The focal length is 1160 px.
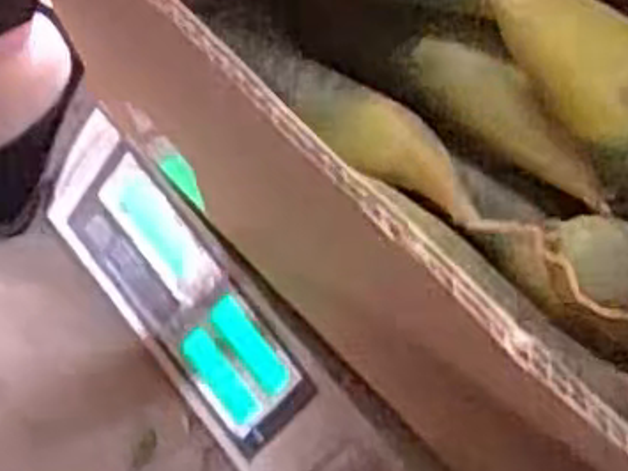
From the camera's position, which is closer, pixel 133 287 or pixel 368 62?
pixel 368 62

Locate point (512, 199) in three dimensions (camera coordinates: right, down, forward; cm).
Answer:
(8.9, -1.6, 51.9)

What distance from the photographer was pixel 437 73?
20.50 inches

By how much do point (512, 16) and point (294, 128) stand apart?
0.645ft

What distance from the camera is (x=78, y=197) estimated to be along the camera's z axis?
0.70m

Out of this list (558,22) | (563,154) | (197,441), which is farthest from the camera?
(197,441)

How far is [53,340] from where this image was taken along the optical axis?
70.7 cm

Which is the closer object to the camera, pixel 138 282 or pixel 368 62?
pixel 368 62

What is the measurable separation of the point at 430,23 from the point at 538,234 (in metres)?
0.10

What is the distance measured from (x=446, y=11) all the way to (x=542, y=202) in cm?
9.5

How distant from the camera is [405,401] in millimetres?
568

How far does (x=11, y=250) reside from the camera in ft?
2.36

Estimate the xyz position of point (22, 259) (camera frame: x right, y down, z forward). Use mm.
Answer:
(-178, 15, 720)

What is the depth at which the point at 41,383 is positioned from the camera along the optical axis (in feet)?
2.30

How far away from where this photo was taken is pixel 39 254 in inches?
28.31

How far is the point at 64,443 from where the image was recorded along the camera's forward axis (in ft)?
2.27

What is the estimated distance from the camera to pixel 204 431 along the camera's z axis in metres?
0.68

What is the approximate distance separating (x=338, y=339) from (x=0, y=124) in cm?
22.0

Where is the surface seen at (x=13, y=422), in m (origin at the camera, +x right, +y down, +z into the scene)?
(-0.179, 0.111, 0.697)

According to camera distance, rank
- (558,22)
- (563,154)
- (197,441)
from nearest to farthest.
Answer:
(558,22)
(563,154)
(197,441)

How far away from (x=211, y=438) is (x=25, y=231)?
17.2cm

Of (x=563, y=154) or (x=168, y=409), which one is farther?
(x=168, y=409)

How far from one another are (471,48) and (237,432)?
26.4 centimetres
